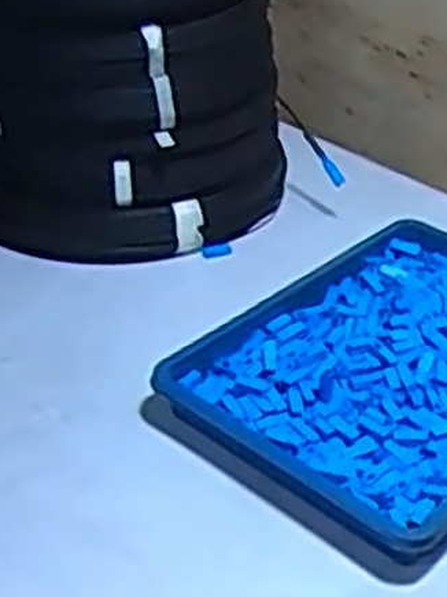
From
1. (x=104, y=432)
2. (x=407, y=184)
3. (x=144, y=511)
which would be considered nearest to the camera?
(x=144, y=511)

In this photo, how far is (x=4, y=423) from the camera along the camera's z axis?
30.34 inches

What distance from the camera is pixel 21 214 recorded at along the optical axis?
3.182 ft

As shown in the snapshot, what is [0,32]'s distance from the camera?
2.785ft

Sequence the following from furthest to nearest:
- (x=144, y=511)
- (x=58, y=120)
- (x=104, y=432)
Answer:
(x=58, y=120) → (x=104, y=432) → (x=144, y=511)

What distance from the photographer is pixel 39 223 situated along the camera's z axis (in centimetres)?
96.4

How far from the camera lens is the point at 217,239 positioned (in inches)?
38.03

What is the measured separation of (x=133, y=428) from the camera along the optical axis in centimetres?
77.6

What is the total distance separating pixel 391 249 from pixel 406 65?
0.34 m

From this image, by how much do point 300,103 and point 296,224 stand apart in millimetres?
427

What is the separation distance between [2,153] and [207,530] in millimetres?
409

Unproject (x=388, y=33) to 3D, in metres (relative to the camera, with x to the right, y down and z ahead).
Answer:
(0.186, -0.300, 1.194)

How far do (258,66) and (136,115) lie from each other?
0.12 metres

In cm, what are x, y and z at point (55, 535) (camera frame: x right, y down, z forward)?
(-10.1, 14.2, 68.7)

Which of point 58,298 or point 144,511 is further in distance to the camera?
point 58,298

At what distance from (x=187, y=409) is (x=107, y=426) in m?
0.06

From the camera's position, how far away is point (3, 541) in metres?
0.69

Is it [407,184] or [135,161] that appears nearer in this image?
[135,161]

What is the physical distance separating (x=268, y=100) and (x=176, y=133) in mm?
94

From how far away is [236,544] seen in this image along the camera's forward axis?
26.92 inches

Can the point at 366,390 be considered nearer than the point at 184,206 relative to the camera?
Yes

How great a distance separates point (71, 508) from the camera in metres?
0.70

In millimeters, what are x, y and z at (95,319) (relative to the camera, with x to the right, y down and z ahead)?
(-103, 16, 891)
